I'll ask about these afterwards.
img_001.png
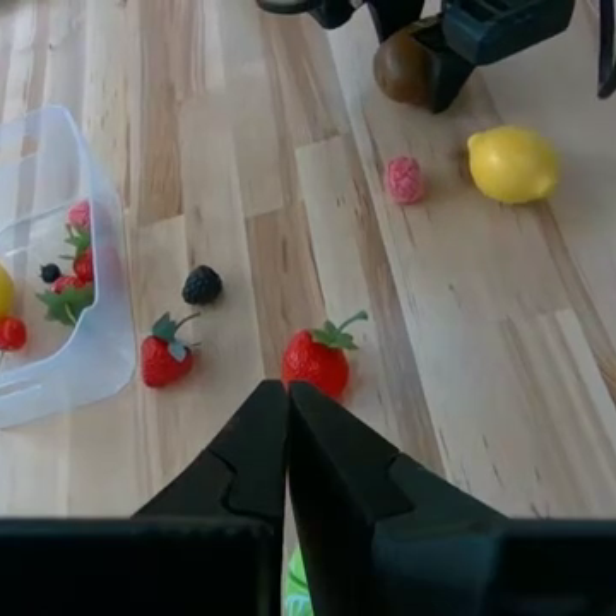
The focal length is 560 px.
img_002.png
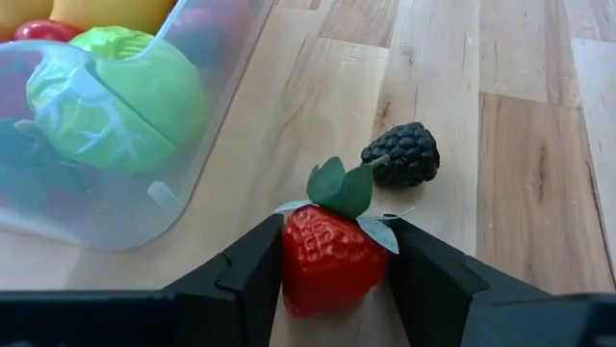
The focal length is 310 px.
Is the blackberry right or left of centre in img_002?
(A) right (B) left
A

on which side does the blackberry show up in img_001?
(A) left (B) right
A

